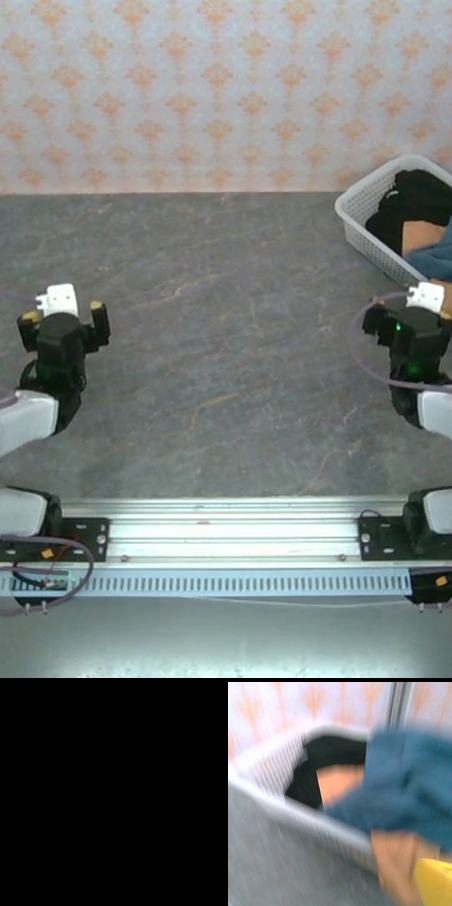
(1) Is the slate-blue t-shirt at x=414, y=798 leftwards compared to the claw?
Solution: no
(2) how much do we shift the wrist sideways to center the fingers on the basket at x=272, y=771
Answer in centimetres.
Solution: 9.5 left
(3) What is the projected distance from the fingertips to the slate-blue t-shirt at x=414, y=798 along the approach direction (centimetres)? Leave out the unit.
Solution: 9.2
